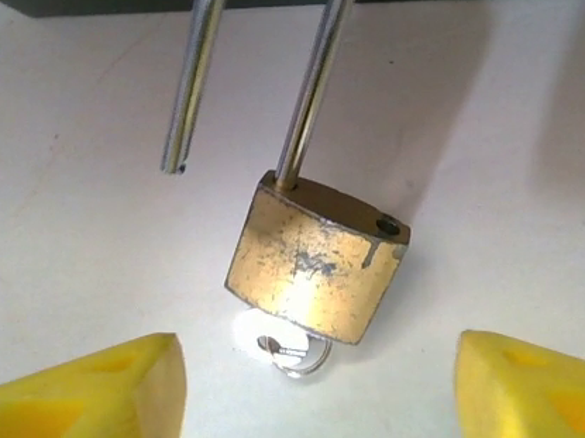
How far is the padlock at (319,254) in front of your fingers, counting only the direction they point? Answer in cm. Answer: around 1.4 cm
What move in the plane perpendicular to the gripper's axis makes the tool tip face the padlock at (319,254) head-on? Answer in cm. Answer: left: 0.0 cm and up: 1.1 cm
